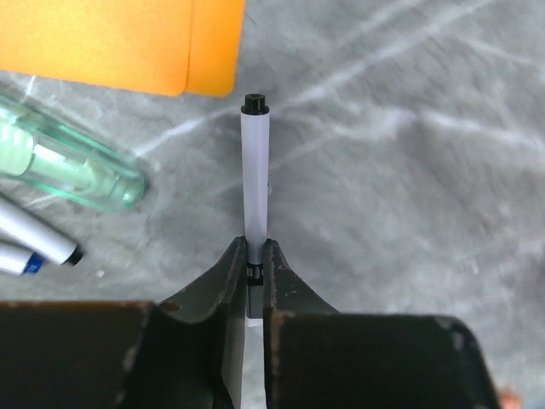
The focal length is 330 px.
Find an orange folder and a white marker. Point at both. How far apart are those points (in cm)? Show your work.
Orange folder: pixel (165, 47), depth ≈ 10.7 cm
White marker: pixel (20, 225), depth ≈ 13.0 cm
Offset across the image ≈ 8.8 cm
Depth offset = 13.0 − 10.7 = 2.3 cm
Total distance = √(offset across the image² + depth offset²) = √(8.8² + 2.3²) = 9.1 cm
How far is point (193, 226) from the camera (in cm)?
15.0
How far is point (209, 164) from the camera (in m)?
0.13
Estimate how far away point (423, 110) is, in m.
0.14
